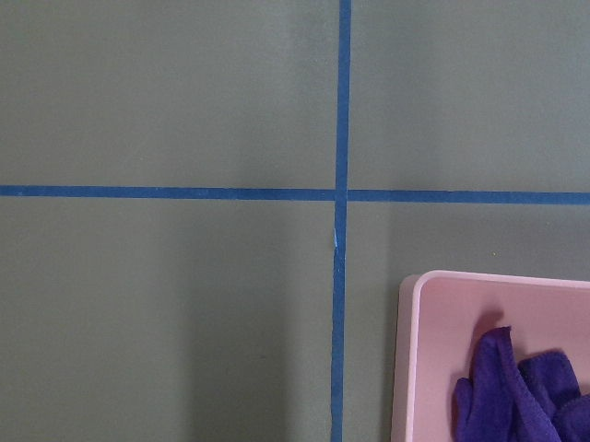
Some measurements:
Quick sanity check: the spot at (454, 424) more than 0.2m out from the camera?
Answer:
Yes.
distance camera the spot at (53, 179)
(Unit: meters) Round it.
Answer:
0.39m.
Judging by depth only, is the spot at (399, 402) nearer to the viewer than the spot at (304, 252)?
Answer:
Yes.
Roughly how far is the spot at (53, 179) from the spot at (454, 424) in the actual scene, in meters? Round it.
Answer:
0.41m.
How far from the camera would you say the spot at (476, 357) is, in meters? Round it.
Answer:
0.33m.
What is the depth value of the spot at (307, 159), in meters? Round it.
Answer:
0.37m.
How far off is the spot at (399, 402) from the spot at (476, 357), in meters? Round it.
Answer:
0.08m.
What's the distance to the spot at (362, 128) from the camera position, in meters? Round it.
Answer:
0.37m.
